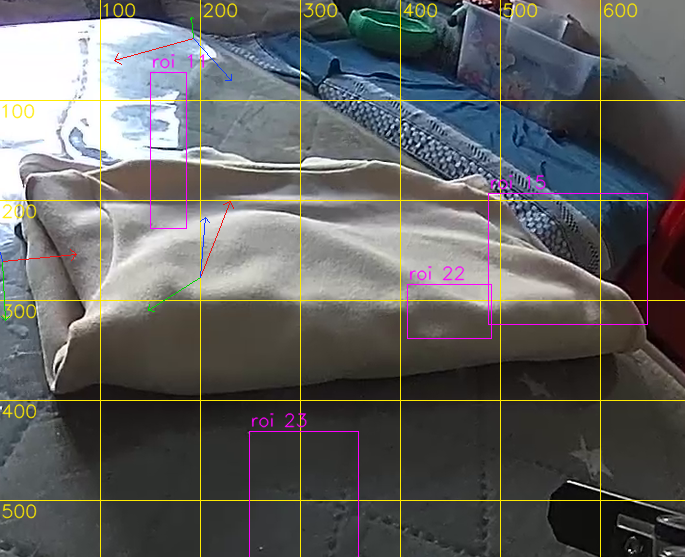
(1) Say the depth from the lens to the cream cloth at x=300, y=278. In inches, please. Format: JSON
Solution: {"answer_in": 11.4}
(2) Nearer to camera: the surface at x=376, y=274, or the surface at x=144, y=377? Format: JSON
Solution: {"answer": "surface at x=144, y=377"}
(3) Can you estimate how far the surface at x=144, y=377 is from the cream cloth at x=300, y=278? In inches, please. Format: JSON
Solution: {"answer_in": 3.3}
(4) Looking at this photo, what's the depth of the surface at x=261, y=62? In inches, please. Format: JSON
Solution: {"answer_in": 71.6}
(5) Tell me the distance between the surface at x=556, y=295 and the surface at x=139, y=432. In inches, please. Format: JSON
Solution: {"answer_in": 8.3}
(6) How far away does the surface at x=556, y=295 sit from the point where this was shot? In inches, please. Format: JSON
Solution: {"answer_in": 13.5}
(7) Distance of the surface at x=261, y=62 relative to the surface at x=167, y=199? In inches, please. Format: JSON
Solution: {"answer_in": 62.2}
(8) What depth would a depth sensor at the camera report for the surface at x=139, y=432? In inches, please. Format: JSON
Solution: {"answer_in": 9.1}
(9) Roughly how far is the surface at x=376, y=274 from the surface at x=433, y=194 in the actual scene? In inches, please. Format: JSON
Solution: {"answer_in": 4.9}
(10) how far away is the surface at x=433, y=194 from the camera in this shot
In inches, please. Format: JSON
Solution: {"answer_in": 16.6}
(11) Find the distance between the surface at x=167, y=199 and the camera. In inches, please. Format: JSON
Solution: {"answer_in": 13.1}
